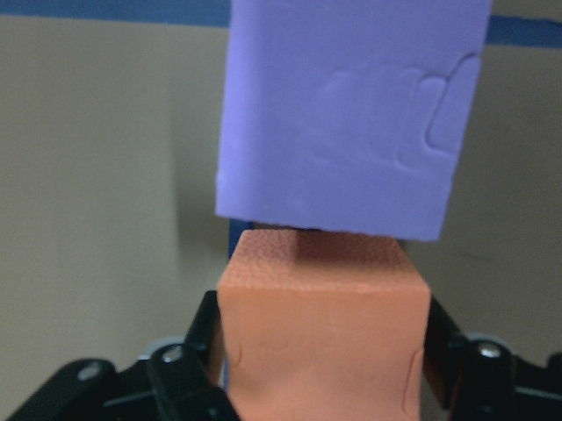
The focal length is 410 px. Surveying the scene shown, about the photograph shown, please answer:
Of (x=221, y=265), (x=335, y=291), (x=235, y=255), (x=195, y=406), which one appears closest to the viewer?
(x=195, y=406)

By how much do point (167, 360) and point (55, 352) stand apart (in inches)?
5.35

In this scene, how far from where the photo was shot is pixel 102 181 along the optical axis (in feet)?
0.625

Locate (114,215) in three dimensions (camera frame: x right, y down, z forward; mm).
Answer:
(-80, 2, 192)

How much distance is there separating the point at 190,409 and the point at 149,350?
5.00 inches

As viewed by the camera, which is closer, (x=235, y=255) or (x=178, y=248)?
(x=235, y=255)

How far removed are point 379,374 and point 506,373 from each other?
34 mm

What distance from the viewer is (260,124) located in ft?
0.310

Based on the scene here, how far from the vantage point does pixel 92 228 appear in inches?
7.63

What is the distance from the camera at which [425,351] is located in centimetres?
12.5

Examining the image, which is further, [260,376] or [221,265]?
[221,265]

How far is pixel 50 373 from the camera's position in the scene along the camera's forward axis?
0.676ft

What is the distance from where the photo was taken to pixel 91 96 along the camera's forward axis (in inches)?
7.30

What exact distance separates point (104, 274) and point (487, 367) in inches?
6.60

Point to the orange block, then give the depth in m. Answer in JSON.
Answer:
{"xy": [320, 297], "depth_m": 0.112}

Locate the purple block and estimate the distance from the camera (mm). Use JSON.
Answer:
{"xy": [351, 114], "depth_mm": 92}

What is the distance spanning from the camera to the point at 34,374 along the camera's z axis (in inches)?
8.14

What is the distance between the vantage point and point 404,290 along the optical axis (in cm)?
11.1

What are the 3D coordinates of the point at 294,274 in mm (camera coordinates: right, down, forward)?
(3, 18, 120)
